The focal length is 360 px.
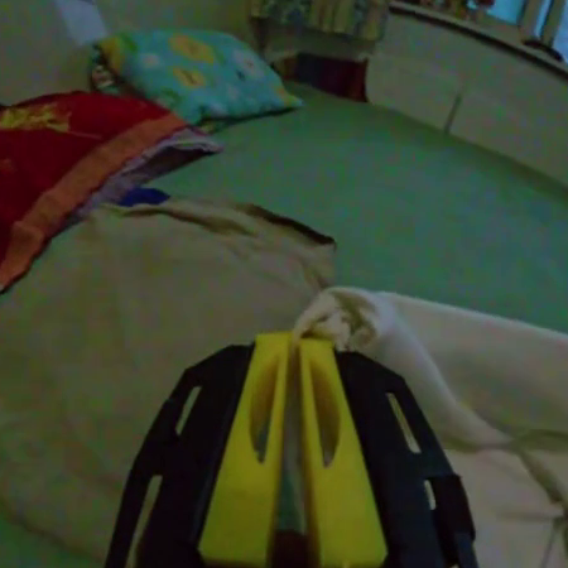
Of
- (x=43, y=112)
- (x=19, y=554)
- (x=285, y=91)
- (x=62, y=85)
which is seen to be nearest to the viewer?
(x=19, y=554)

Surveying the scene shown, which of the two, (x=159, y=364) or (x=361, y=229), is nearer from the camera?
(x=159, y=364)

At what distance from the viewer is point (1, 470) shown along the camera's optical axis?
312mm

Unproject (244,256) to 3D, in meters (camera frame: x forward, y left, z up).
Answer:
(0.595, 0.066, 0.046)

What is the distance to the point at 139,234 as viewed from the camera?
1.888ft

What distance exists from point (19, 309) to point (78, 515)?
314 millimetres

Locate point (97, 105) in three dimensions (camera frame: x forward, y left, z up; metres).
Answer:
(0.910, 0.533, 0.538)

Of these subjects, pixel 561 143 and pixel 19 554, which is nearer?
pixel 19 554

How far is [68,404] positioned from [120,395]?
0.07m

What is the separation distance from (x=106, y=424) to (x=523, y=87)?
2567mm

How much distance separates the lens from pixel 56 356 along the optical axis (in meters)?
0.42

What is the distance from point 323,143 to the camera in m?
1.37

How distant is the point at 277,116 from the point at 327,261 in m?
1.20

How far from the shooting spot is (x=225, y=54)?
4.688ft

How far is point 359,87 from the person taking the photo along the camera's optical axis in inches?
84.45

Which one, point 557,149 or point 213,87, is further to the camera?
point 557,149

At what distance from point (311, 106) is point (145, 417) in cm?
185.5

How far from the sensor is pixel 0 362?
1.300ft

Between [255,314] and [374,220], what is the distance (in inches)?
21.66

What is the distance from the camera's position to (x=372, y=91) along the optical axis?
7.041 feet

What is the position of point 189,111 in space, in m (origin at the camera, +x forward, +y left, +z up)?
(1.152, 0.320, 0.599)

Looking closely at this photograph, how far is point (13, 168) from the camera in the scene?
67.1 cm

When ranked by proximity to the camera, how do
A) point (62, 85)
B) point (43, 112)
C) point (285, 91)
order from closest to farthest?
point (43, 112)
point (62, 85)
point (285, 91)
